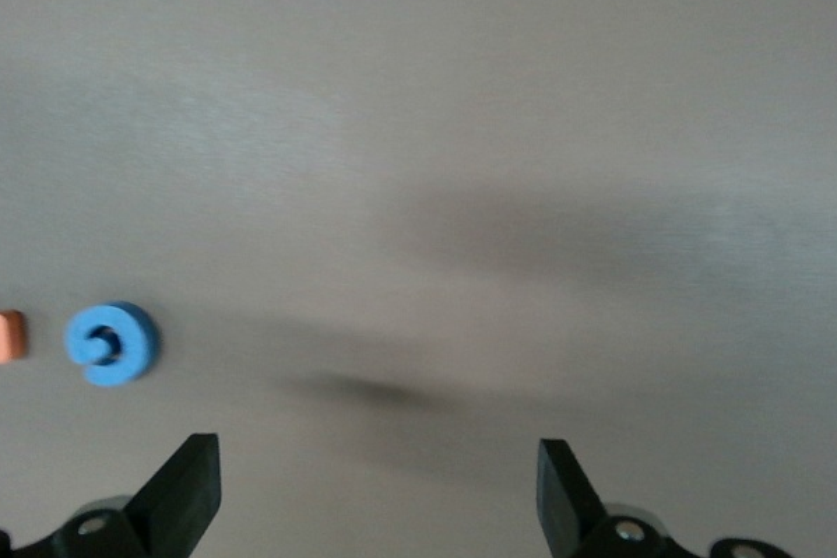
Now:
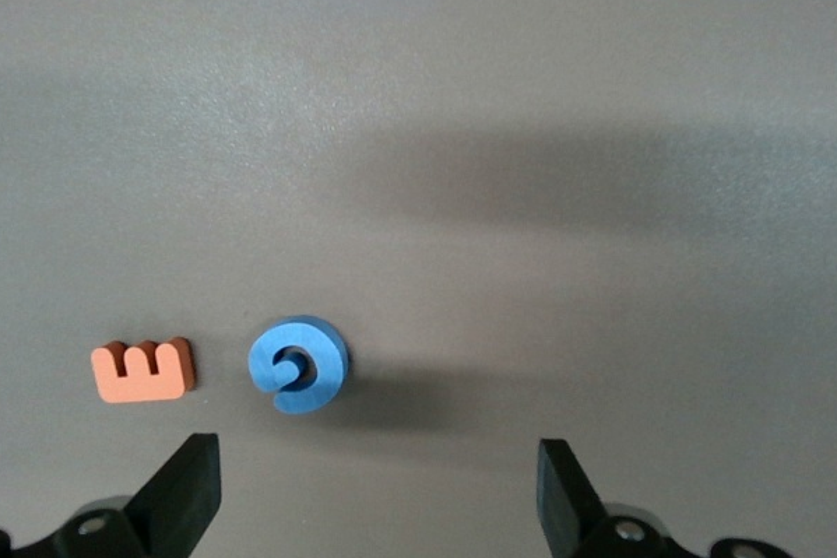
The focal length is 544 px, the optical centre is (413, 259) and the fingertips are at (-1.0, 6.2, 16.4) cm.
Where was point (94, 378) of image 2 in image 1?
out of view
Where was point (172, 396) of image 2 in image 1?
out of view
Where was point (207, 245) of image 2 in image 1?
[44, 232]
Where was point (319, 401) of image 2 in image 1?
[125, 376]
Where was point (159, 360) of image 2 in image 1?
out of view
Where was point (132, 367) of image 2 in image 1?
out of view
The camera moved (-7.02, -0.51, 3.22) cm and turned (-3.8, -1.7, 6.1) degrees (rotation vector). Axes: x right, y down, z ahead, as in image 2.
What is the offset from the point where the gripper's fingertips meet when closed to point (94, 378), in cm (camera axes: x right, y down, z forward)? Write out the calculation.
Same point in image 1: out of view, so can't triangulate
Depth by eye ~ 19.4 cm
Right of the camera = (x - centre x) * depth / focal length = (94 - 413) * 19.4 / 544 = -11.4 cm
Down from the camera = (y - centre y) * depth / focal length = (378 - 259) * 19.4 / 544 = 4.2 cm
From the fingertips = (right, down, depth) - fingertips = (-11.4, 4.2, 19.4) - (-1.0, 6.2, 16.4) = (-10.4, -2.0, 3.0) cm
Would closing now pinch that exact spot? no
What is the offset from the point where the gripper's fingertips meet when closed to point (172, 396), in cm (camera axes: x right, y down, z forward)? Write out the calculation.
Same point in image 1: out of view, so can't triangulate
Depth by eye ~ 18.7 cm
Right of the camera = (x - centre x) * depth / focal length = (172 - 413) * 18.7 / 544 = -8.3 cm
Down from the camera = (y - centre y) * depth / focal length = (396 - 259) * 18.7 / 544 = 4.7 cm
From the fingertips = (right, down, depth) - fingertips = (-8.3, 4.7, 18.7) - (-1.0, 6.2, 16.4) = (-7.3, -1.5, 2.3) cm
Would closing now pinch that exact spot? no
